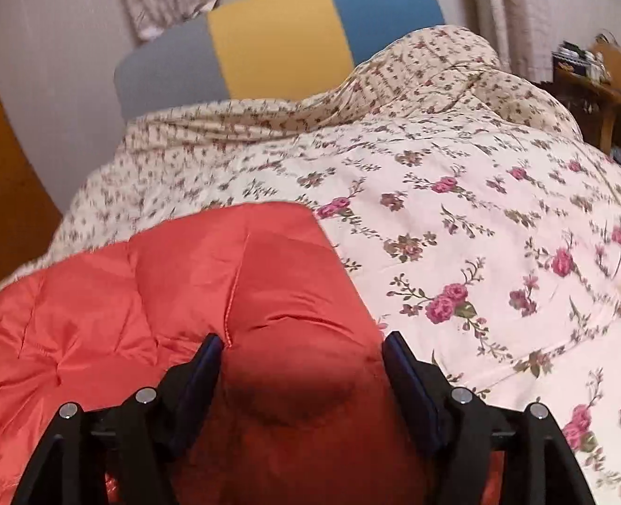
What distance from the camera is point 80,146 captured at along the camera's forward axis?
104.9cm

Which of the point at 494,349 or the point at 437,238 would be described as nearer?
the point at 494,349

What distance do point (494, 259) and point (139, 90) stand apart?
101.1 cm

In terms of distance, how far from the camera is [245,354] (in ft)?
0.336

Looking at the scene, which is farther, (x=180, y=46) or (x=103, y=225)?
(x=180, y=46)

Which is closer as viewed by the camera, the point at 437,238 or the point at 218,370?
the point at 218,370

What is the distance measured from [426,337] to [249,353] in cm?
8.9

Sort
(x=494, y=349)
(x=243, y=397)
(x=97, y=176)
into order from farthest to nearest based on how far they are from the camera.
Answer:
(x=97, y=176)
(x=494, y=349)
(x=243, y=397)

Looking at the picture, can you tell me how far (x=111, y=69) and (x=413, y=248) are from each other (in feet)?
4.599

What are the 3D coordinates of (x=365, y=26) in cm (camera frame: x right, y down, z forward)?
(17.1, -68.5, 66.3)

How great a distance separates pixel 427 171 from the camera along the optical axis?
0.792 ft

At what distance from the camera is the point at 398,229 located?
0.197m

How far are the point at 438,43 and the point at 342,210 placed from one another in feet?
2.724

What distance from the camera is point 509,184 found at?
0.681 ft

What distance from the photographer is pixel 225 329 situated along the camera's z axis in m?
0.111

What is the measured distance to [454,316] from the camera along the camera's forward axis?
0.139 metres

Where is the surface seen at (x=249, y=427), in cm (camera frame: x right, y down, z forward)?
(-2.1, 5.9, 8.3)

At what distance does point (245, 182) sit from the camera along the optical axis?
29.5 centimetres

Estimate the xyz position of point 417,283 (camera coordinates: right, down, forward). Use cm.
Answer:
(6.3, 1.7, 16.2)

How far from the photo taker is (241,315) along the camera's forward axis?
0.113 m

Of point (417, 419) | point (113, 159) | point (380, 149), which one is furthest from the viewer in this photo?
point (113, 159)

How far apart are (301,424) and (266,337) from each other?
0.118 feet

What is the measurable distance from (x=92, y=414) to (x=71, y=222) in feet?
2.093
